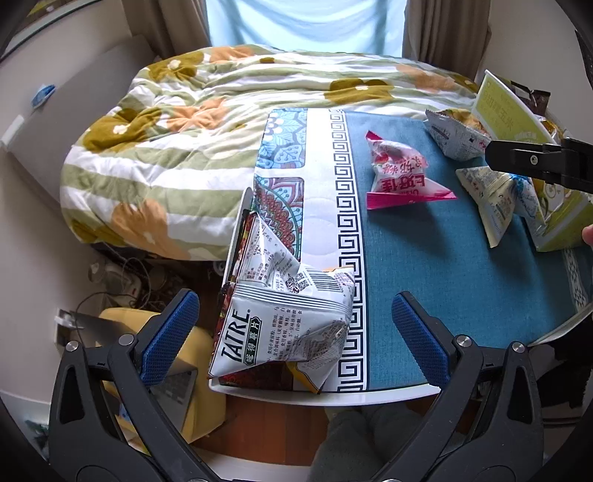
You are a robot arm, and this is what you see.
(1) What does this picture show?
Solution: A gripper with two blue-padded fingers is held over a table with several snack-like packets on it, with a bed covered in a floral, striped quilt behind.
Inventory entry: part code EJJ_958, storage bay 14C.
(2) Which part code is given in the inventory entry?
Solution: The part code is EJJ_958.
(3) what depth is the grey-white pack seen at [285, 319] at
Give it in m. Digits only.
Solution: 0.120
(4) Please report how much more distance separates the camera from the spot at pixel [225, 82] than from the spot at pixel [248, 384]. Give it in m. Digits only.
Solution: 0.660
